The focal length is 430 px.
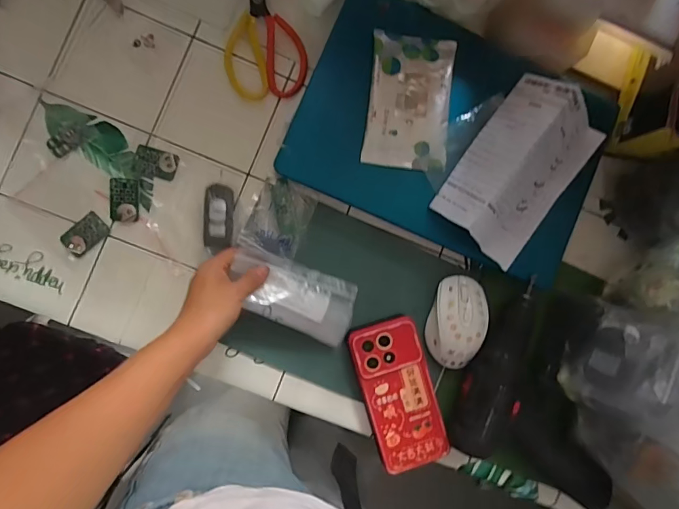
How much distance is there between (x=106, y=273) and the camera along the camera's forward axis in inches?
18.41

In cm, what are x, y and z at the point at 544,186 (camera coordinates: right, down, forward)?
(22.7, -7.5, 47.8)

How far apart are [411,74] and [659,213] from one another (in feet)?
1.007

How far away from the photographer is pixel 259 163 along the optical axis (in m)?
0.484

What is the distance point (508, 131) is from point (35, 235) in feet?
1.674

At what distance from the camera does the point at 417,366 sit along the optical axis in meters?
0.477

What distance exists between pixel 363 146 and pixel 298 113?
8.0 cm

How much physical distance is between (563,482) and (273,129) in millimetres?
516

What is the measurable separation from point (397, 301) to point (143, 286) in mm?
282

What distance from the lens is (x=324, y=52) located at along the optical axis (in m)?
0.474

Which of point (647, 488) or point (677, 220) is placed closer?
point (647, 488)

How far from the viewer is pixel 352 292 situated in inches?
18.81

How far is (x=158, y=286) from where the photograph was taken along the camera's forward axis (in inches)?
18.42

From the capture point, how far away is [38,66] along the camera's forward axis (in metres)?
0.459

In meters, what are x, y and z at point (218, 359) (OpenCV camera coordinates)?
(-0.132, 0.114, 0.472)

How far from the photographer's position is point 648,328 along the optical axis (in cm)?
41.4

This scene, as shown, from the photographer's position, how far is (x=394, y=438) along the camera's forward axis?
471mm

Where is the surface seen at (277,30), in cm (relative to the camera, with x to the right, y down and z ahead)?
(-6.8, -24.7, 47.8)

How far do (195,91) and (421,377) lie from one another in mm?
403
